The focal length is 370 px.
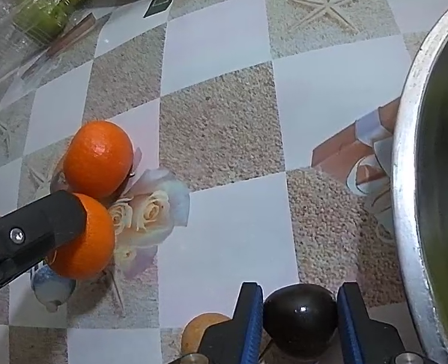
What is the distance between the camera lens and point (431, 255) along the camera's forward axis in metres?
0.095

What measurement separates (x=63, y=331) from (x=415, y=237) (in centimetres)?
18.6

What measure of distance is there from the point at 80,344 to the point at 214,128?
135mm

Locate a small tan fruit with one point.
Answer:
[202,327]

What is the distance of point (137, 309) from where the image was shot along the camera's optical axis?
0.167 metres

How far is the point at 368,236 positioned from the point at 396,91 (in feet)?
0.220

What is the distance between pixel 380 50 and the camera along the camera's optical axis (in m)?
0.158

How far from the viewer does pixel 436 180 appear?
108 mm

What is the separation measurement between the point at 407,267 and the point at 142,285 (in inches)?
4.83

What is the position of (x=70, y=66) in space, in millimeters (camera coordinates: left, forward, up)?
(127, 270, 92)

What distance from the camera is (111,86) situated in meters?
0.234

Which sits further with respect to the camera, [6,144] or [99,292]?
[6,144]

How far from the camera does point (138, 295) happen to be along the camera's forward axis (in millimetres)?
170

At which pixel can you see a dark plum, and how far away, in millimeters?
(300,317), 113 millimeters

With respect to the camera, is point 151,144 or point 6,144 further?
point 6,144

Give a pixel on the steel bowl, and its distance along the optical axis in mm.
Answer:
(408, 207), 99 mm

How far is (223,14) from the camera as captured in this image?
0.695ft

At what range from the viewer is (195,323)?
0.129m

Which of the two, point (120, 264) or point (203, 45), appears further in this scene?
point (203, 45)

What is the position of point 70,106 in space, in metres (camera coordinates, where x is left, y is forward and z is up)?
(0.113, 0.248, 0.055)
